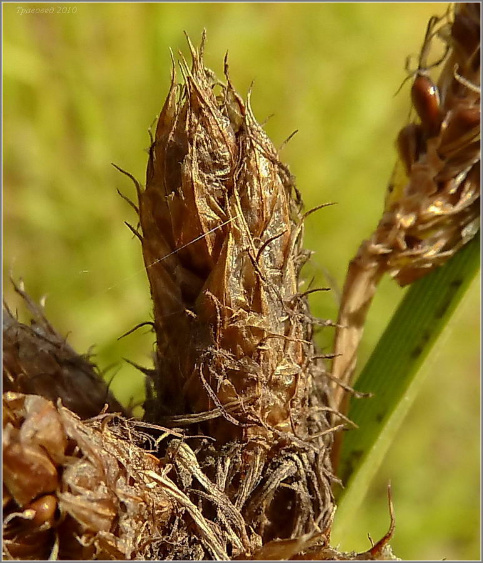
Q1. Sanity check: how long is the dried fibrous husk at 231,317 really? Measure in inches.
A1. about 0.7in

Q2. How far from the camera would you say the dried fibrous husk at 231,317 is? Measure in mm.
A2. about 30mm

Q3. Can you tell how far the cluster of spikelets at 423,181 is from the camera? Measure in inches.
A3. about 1.4in

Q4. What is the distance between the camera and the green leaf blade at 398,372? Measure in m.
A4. about 0.037m

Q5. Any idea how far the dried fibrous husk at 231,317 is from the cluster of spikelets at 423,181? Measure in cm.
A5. about 1.1cm

